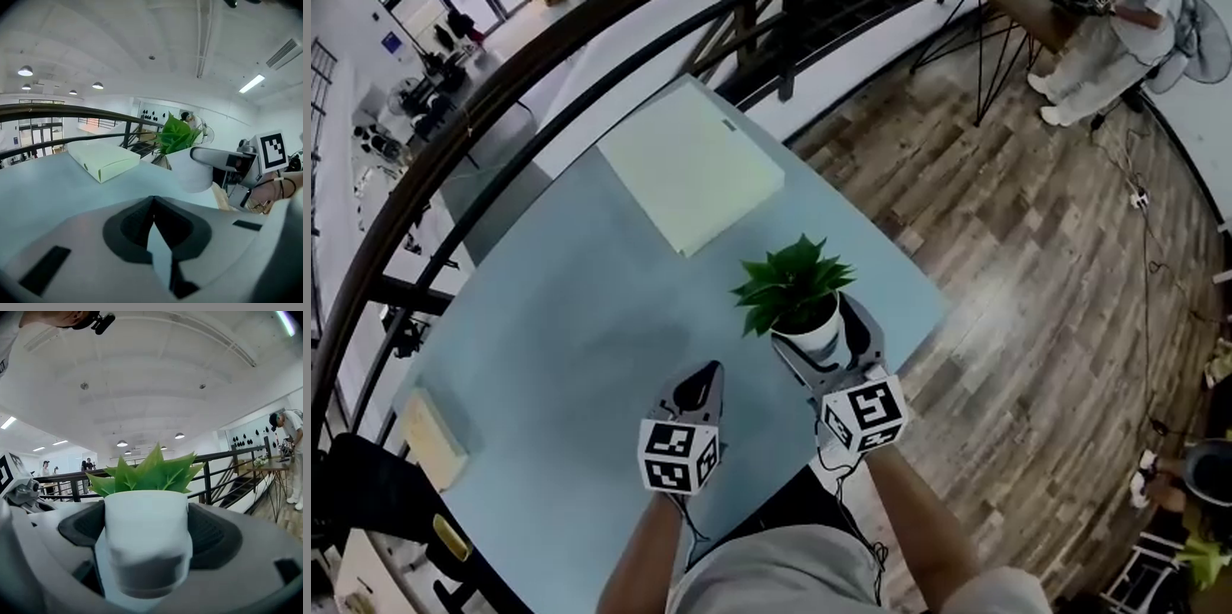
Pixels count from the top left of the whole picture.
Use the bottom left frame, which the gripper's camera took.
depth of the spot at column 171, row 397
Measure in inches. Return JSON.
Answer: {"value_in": 124.0}
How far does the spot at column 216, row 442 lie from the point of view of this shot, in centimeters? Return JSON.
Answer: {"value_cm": 375.5}
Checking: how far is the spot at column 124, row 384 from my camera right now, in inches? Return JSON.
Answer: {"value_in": 89.2}
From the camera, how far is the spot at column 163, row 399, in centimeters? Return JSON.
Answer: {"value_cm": 321.8}
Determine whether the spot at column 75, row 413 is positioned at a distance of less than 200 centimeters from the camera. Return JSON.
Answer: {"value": false}
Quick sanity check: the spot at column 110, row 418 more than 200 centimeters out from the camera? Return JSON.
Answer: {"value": true}
